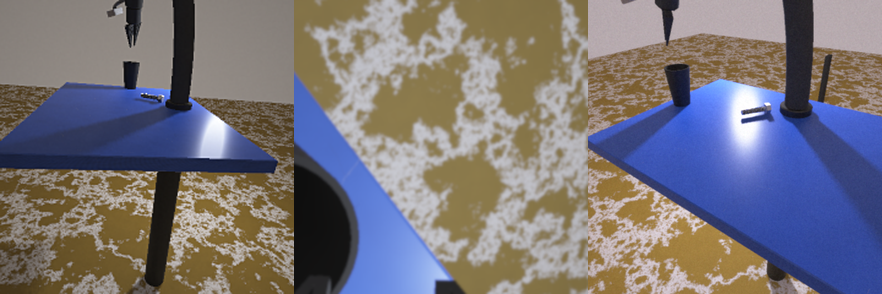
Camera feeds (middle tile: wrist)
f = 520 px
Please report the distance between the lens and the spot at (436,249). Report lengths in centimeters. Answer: 130.4
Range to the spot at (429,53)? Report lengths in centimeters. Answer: 116.2
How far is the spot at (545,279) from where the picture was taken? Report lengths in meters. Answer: 1.466
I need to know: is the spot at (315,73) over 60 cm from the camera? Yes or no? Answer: Yes.
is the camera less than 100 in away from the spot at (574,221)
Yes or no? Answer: Yes.
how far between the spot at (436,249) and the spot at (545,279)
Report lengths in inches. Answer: 13.8
